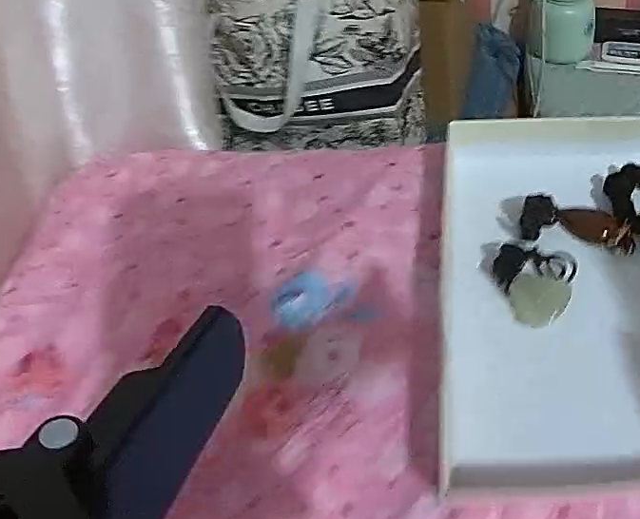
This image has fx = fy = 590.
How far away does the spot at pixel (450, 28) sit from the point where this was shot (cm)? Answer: 71.2 cm
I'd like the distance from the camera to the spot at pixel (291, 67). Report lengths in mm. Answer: 559 mm
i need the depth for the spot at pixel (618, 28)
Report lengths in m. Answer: 0.850 m
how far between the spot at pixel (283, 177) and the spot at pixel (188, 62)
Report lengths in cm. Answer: 15.1 cm
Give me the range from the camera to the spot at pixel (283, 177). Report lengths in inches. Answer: 16.3 in
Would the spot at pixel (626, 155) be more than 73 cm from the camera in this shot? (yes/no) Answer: no
